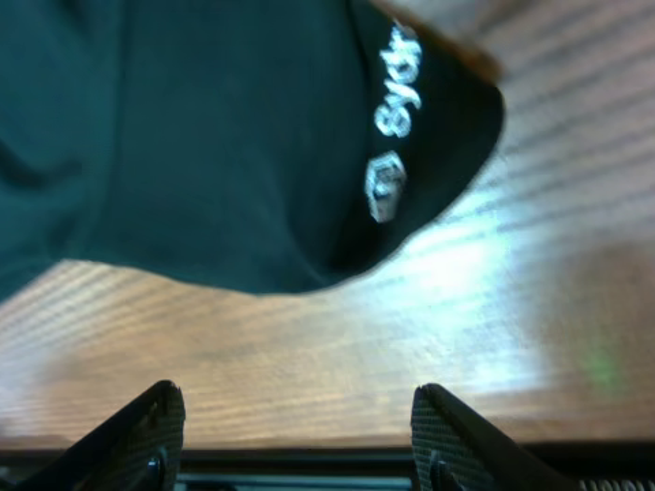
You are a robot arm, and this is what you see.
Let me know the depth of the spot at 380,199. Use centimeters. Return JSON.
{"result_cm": 14.6}
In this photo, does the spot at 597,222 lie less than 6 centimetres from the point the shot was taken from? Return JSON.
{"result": false}
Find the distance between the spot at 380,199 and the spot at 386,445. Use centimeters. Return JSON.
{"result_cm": 14.5}
